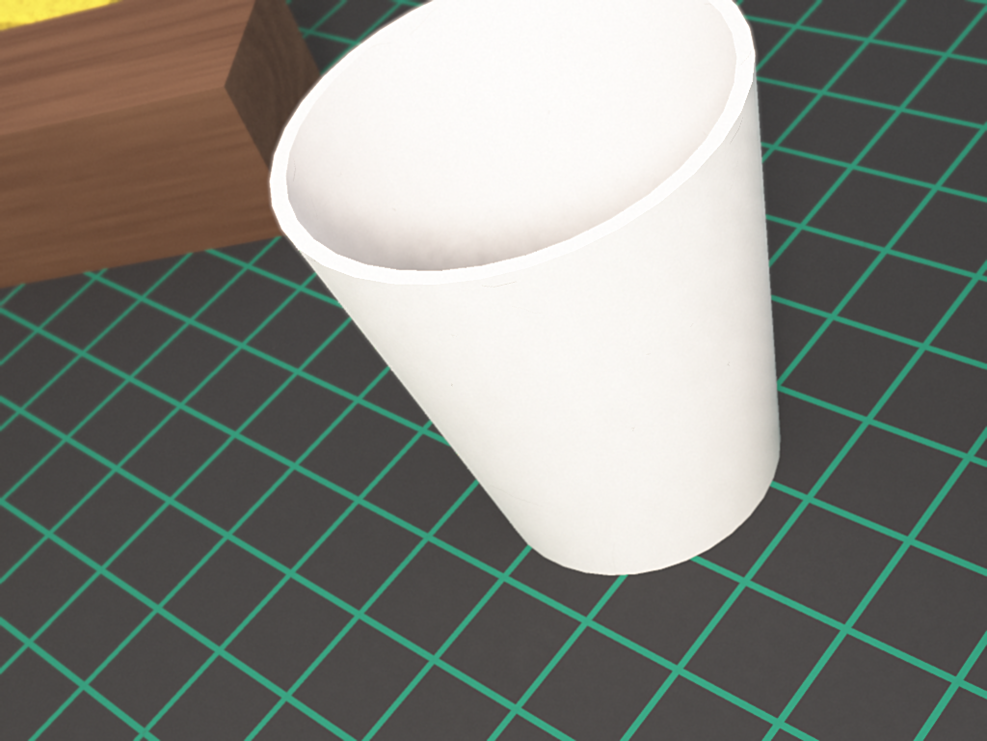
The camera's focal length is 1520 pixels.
Hey, which is nearer the camera, the spot at (437, 95) or the cup located at (593, 329)?
the cup located at (593, 329)

Camera distance of the spot at (615, 559)? Answer in centimetres.
30.6 centimeters

How far is the spot at (661, 483) from me, looking through this camera? Answer in centimetres.
28.6 centimeters

For my depth test, please say which of the spot at (450, 238) and the spot at (191, 392) is the farther object.
the spot at (191, 392)

At what distance from the camera does the spot at (490, 198) appear? Answer in centimetres.
32.0 centimeters

Estimate how far from the lens the spot at (750, 433) is. Answer in centimetres.
29.5 centimeters

